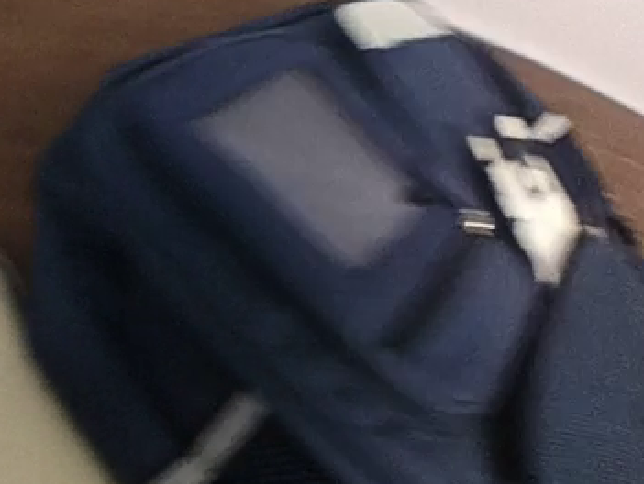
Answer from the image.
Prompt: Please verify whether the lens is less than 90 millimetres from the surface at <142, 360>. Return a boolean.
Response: false

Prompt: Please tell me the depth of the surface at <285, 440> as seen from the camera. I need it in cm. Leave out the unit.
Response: 20.9

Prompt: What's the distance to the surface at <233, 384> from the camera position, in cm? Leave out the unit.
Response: 21.2

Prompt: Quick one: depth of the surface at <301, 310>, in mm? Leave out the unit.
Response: 191

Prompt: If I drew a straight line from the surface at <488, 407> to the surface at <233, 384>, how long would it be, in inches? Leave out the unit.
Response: 3.5

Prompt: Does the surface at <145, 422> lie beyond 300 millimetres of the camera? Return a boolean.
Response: false

